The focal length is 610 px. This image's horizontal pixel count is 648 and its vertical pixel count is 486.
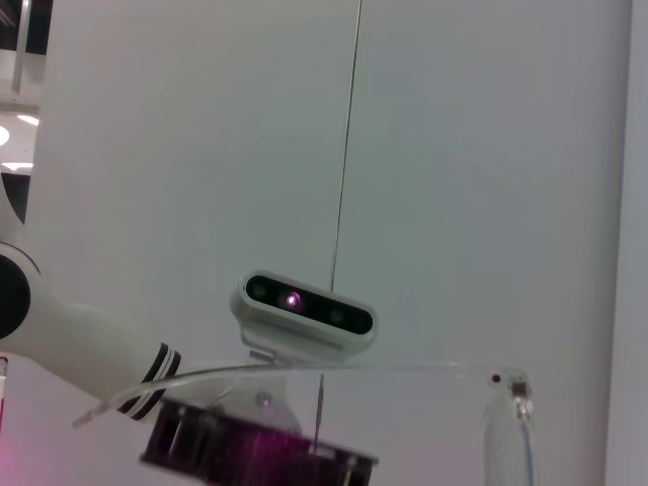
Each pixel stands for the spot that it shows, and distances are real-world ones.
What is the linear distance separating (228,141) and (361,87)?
18.0cm

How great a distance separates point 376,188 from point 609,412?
1.394ft

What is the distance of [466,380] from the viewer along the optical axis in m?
0.798

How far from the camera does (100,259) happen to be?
2.440 feet

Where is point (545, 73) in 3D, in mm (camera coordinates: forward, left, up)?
(791, -274, 219)

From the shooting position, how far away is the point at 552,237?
808 millimetres

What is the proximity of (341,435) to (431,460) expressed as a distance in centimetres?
12.3

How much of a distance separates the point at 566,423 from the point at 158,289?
0.559 meters

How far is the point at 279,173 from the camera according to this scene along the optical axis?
0.765m

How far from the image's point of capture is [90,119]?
74.1 cm

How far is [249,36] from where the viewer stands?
2.478 feet

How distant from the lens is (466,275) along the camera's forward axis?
797mm

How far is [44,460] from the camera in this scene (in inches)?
28.60

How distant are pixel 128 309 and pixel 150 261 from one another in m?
0.063

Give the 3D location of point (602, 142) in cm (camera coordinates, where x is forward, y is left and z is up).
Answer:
(80.4, -35.3, 13.3)

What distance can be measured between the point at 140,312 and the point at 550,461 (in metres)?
0.567

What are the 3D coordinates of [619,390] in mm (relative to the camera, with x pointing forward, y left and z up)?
(794, -369, -187)

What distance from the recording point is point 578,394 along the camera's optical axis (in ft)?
2.700
